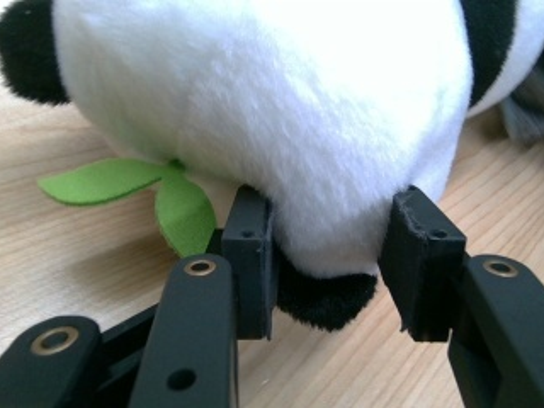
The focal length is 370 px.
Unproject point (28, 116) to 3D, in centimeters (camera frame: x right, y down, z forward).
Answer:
(-9.7, -3.5, 15.1)

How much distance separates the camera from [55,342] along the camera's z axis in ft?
0.189

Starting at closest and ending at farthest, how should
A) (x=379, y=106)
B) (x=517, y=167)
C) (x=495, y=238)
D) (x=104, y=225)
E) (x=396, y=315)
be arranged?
(x=379, y=106) → (x=104, y=225) → (x=396, y=315) → (x=495, y=238) → (x=517, y=167)

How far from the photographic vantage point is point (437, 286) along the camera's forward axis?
0.072 meters

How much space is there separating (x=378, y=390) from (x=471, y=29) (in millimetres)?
128

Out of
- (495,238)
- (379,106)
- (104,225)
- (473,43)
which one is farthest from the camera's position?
(495,238)

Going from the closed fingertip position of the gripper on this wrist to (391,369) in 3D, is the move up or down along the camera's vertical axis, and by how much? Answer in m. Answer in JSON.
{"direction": "down", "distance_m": 0.064}

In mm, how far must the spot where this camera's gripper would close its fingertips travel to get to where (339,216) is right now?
25

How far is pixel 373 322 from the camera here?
153 mm

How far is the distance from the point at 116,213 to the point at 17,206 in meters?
0.032

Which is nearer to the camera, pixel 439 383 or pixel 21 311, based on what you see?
pixel 21 311

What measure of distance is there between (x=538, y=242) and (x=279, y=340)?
0.597 ft

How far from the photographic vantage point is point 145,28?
0.089 metres

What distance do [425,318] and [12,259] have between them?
125 mm

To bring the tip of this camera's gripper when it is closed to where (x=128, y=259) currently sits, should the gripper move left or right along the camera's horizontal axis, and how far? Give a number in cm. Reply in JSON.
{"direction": "left", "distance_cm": 6.6}

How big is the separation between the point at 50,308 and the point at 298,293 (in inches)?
3.17

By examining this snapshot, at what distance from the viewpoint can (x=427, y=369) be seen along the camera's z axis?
0.491 ft

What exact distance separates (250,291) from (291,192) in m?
0.024

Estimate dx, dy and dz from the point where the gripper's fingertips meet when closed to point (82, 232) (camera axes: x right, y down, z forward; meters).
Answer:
(-0.083, 0.008, 0.023)

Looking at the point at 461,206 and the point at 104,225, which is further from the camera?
the point at 461,206

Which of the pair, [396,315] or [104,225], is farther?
[396,315]

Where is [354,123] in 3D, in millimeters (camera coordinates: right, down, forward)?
(18, -18, 80)

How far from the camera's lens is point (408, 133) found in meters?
0.084

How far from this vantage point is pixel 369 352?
145 mm

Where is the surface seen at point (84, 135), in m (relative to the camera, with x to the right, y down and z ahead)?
(-0.077, -0.028, 0.154)

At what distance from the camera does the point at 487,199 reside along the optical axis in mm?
223

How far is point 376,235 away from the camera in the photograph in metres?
0.090
